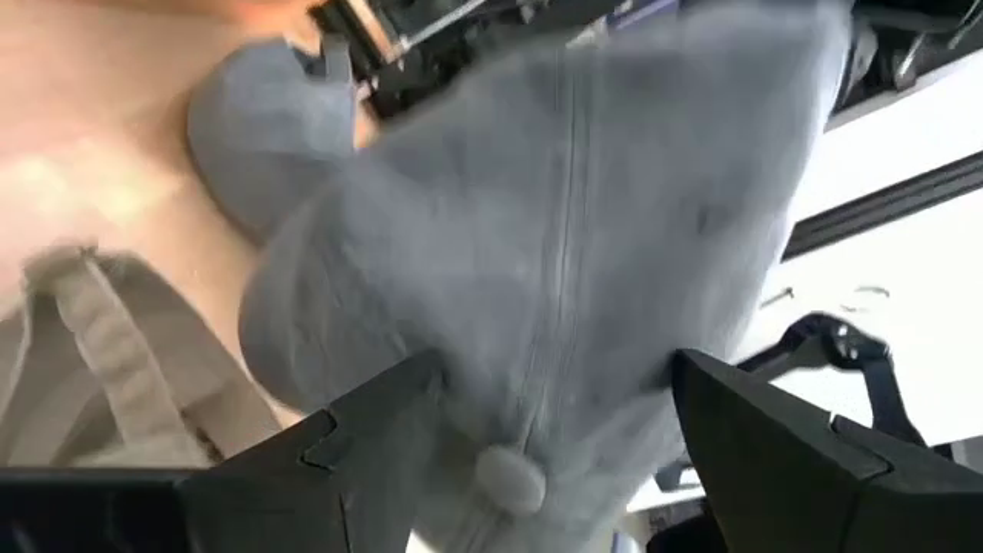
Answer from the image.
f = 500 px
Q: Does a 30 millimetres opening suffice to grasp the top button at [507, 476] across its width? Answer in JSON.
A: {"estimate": true}
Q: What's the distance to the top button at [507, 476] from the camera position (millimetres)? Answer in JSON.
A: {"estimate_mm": 107}
